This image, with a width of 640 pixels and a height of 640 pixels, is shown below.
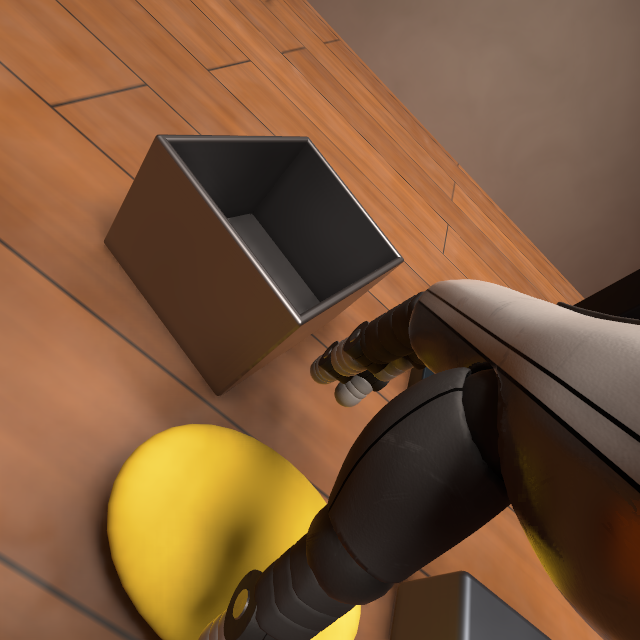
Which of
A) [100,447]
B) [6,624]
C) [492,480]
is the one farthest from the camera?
[100,447]

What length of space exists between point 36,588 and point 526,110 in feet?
8.602

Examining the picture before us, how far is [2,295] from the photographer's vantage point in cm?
19.5

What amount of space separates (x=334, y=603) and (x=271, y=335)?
0.394ft

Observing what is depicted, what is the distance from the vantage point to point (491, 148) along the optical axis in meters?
2.344

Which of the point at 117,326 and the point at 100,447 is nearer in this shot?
the point at 100,447

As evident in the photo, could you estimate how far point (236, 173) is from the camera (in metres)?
0.267

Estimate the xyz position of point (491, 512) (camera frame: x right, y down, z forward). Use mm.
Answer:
(32, 36, 81)

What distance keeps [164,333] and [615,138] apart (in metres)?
2.636

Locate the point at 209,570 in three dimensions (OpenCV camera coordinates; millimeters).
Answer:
(-39, 89, 152)

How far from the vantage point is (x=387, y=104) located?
787 millimetres

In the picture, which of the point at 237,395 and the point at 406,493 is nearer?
the point at 406,493

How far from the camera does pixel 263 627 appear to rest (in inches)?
4.04

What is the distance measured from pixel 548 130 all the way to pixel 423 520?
263.4cm

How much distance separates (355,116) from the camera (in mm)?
637

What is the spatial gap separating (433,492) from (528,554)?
1.100 ft

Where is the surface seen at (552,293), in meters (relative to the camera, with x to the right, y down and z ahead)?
(0.442, -0.050, 0.820)

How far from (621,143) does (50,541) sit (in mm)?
2742

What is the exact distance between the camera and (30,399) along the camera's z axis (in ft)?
0.592

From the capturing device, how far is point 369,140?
621mm

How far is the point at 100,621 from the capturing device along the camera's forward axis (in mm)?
157

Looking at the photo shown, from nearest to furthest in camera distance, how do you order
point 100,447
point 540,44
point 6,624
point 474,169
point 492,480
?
point 492,480 < point 6,624 < point 100,447 < point 540,44 < point 474,169

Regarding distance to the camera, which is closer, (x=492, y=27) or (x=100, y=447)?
(x=100, y=447)
